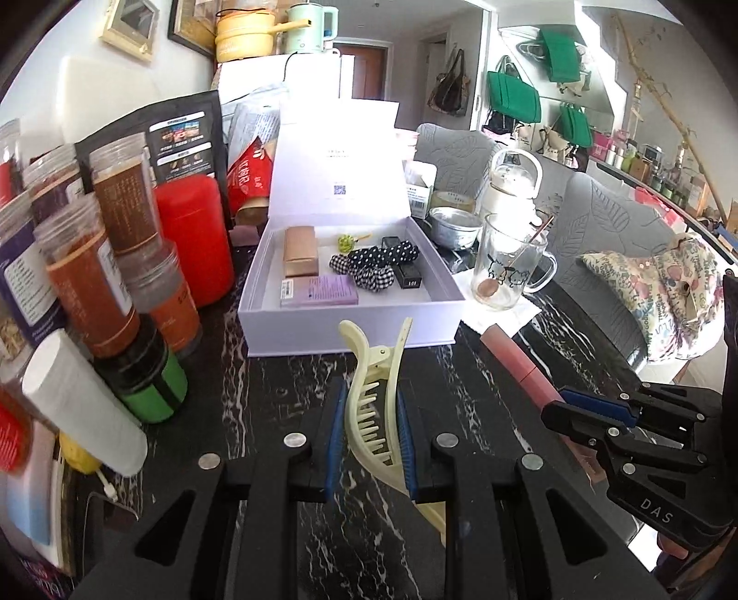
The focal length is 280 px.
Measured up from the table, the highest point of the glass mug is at 106 mm.
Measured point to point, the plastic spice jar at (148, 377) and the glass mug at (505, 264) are 379 mm apart.
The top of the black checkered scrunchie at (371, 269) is 43 mm above the table.
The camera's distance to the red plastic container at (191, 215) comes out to 248 mm.
